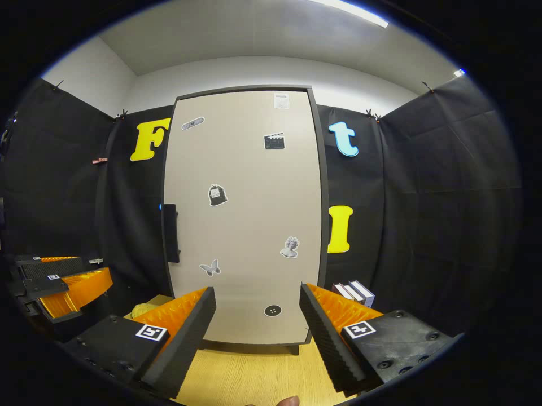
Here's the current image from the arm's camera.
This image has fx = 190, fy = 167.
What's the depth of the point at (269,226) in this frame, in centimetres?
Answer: 39.8 cm
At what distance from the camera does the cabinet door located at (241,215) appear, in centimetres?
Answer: 40.1 cm
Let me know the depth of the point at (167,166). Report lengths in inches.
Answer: 15.8 in
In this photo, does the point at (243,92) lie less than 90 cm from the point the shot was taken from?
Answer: Yep
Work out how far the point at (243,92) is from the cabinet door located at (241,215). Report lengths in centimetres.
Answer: 38.8 cm
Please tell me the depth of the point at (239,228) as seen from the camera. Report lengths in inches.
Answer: 15.7 in
